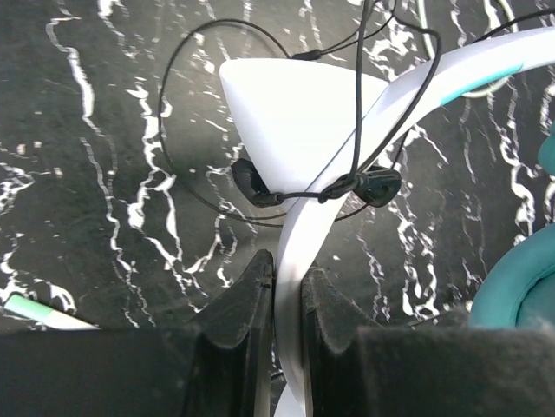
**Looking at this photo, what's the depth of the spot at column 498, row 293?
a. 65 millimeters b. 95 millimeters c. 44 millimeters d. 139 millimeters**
d

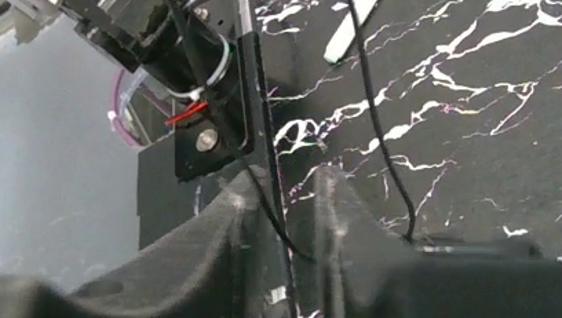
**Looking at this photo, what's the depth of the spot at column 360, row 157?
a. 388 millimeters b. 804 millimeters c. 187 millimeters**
a

